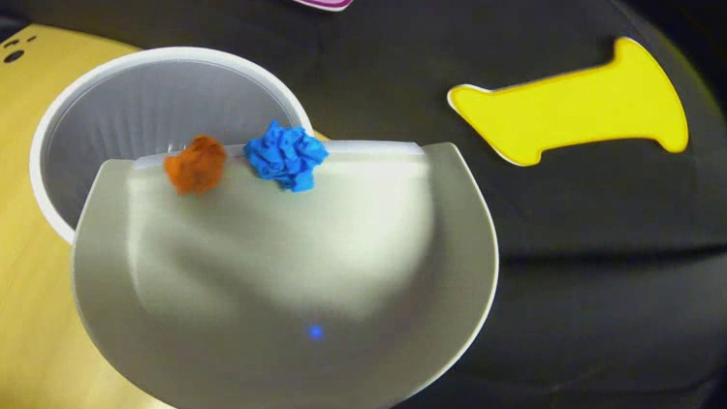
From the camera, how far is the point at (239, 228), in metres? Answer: Estimated at 0.15m.
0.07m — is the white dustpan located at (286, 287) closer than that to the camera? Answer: No.
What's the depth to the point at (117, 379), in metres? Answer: The point at (117, 379) sits about 0.22m away.
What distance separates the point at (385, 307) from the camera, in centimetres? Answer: About 14cm from the camera.
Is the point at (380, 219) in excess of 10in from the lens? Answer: No.
